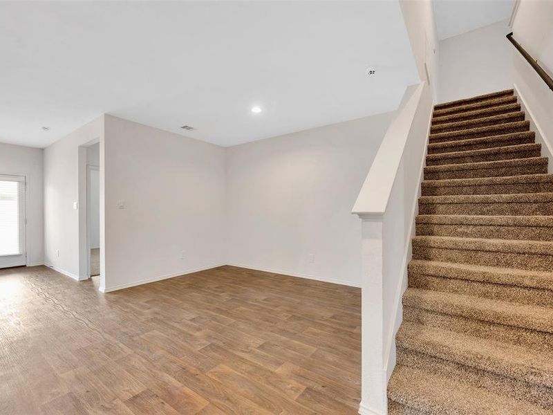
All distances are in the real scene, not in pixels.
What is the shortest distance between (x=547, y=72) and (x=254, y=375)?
3.58m

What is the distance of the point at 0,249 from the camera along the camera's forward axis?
5.06 metres

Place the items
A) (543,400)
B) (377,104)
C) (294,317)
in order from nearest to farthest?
(543,400) < (294,317) < (377,104)

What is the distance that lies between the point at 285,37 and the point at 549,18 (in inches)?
95.4

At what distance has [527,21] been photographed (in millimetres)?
3056

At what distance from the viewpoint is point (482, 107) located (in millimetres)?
3592

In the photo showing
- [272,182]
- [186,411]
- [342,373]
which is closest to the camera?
[186,411]

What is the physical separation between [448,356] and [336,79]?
8.61 feet

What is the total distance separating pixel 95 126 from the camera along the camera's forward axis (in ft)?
12.8

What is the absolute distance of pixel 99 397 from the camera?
5.36ft

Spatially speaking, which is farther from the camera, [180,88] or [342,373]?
[180,88]

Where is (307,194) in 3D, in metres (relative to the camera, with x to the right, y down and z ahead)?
(0.54, -0.22, 4.48)

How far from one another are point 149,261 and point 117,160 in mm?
1636

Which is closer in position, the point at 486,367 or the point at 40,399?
the point at 486,367

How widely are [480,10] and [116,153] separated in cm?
654

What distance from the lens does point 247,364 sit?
1982mm

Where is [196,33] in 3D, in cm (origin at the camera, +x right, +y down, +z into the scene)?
(-64, -139, 207)

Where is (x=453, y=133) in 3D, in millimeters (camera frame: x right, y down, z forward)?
(2093, -870, 3090)

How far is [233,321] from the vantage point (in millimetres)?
2740

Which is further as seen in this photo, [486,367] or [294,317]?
[294,317]

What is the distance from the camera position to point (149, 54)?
2.34 metres

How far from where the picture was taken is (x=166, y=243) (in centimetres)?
443

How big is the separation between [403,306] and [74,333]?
9.66ft
